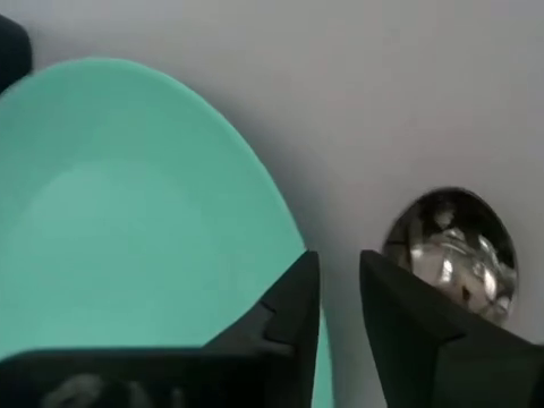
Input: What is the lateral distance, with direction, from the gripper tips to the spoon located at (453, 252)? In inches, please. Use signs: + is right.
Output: 1.3
